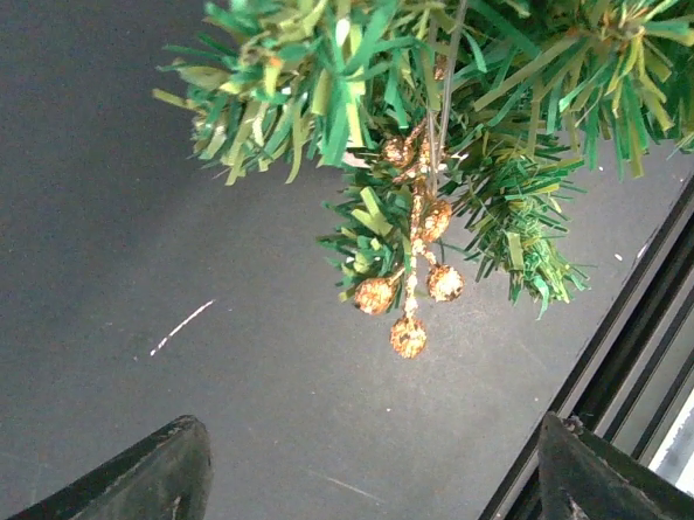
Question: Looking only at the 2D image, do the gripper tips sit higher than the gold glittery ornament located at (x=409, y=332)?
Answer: No.

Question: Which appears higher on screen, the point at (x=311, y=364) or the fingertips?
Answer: The point at (x=311, y=364).

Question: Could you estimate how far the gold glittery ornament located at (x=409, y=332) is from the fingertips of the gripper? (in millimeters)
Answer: 26 mm.

